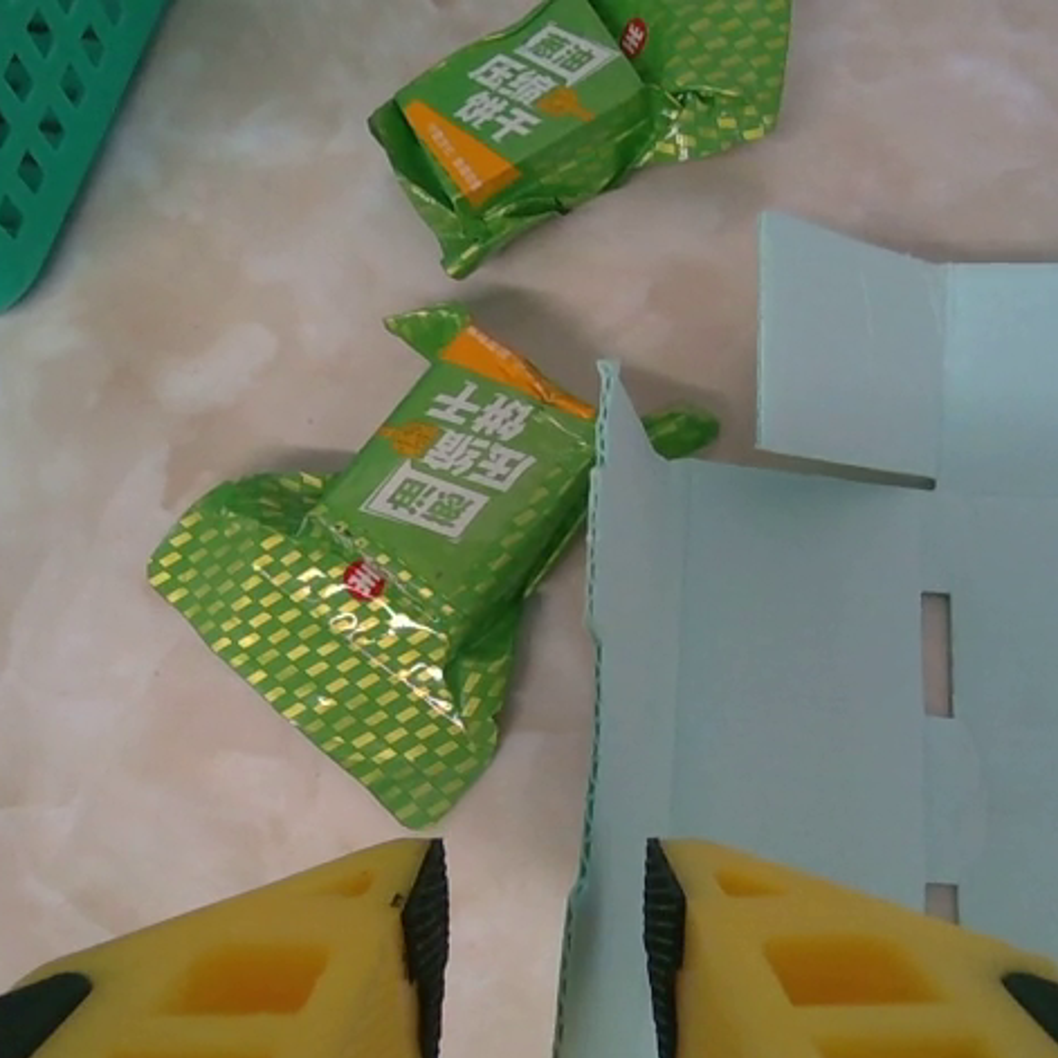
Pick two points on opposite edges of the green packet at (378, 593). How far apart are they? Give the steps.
Real size ~ 7.1 cm
Edges: (277, 707), (560, 391)
Size in pixels = sqrt((560 - 277)**2 + (707 - 391)**2) = 424 px
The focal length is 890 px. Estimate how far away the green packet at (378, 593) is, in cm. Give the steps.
Distance = focal length * real size / size in pixels = 890 * 7.1 / 424 = 14.9 cm
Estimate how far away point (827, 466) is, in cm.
15.4
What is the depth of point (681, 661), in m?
0.148
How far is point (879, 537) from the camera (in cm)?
14.9
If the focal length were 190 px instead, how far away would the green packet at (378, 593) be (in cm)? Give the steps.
Distance = focal length * real size / size in pixels = 190 * 7.1 / 424 = 3.2 cm
